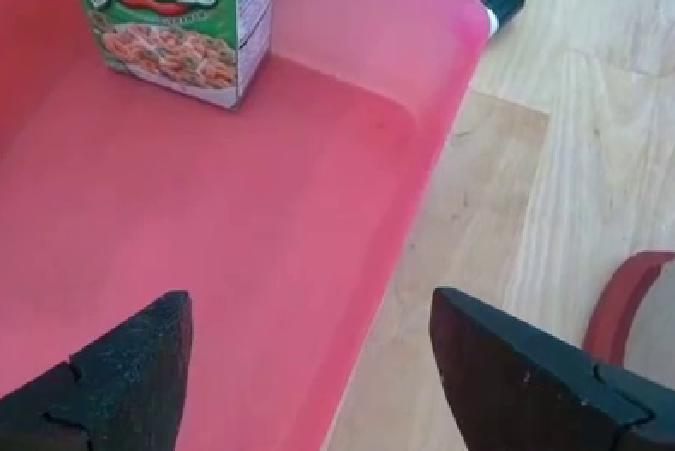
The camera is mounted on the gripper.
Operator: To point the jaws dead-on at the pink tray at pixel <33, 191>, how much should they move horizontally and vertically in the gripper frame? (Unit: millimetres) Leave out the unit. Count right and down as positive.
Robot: [-111, 21]
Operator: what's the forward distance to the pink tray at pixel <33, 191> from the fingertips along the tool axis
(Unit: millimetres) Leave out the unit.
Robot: 140
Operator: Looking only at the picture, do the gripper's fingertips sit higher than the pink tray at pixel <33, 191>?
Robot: no
